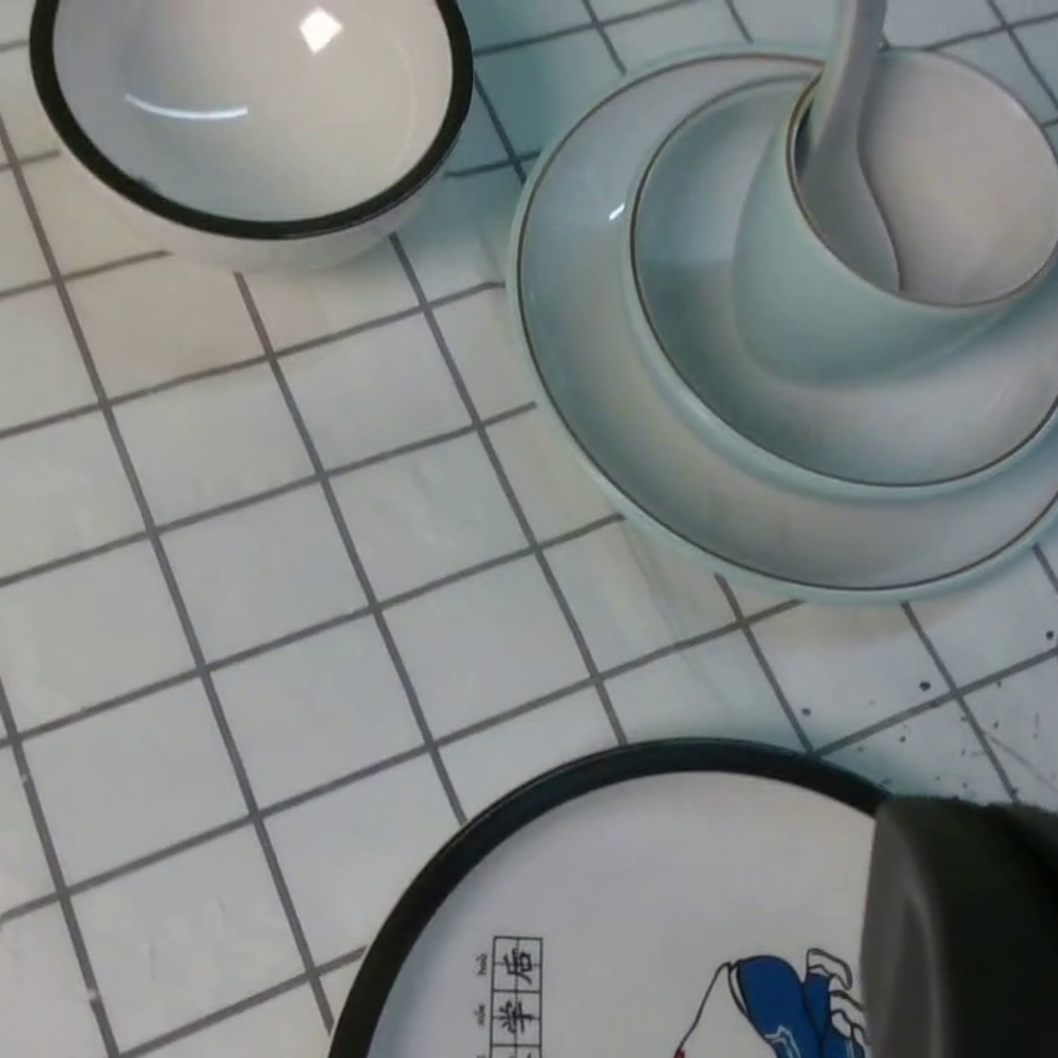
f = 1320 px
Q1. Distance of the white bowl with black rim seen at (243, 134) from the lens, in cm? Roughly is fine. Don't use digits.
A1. thirty-eight centimetres

